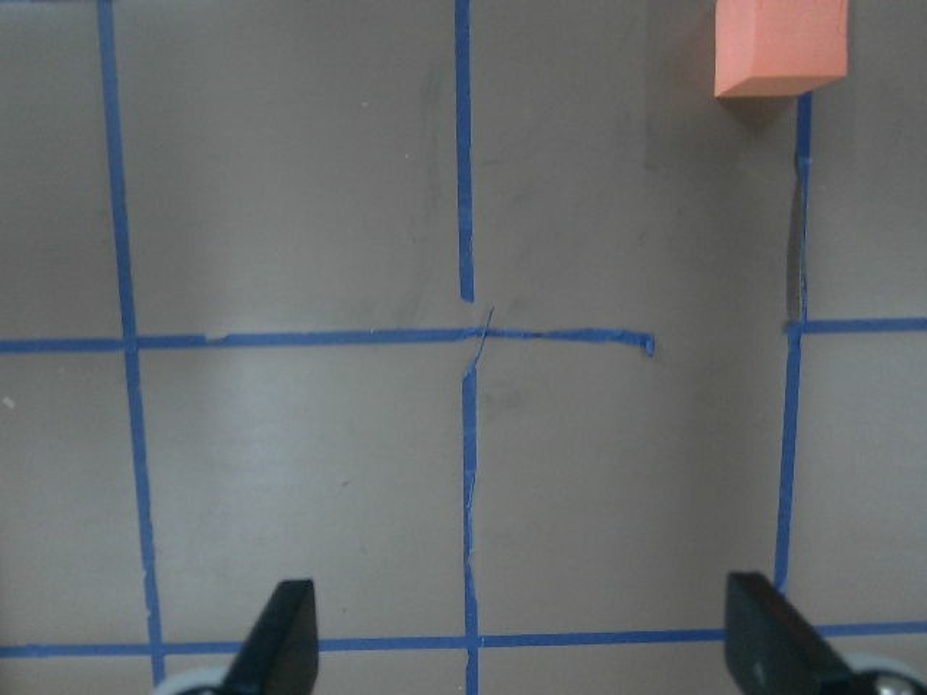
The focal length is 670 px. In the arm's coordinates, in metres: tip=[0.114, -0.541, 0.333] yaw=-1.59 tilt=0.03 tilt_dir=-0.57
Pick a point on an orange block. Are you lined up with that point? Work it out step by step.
Orange block: pixel (777, 47)
Spot straight below the gripper: (479, 393)
Error right in the image ≈ 0.184 m
Error up in the image ≈ 0.217 m
Image right, in the arm's axes = (cos(yaw), sin(yaw)) = (cos(-1.59), sin(-1.59)) = (-0.019, -1.000)
Image up, in the arm's axes = (-sin(yaw), cos(yaw)) = (1.000, -0.019)
Move = error right · image right + error up · image up = 0.184 · (-0.019, -1.000) + 0.217 · (1.000, -0.019) = (0.214, -0.188) m
Target = tip + move = (0.114, -0.541) + (0.214, -0.188) = (0.328, -0.729) m
Distance to move = √(0.214² + (-0.188)²) = 0.285 m
Lined up (within 0.02 m)? 0.285 ≥ 0.02, so no
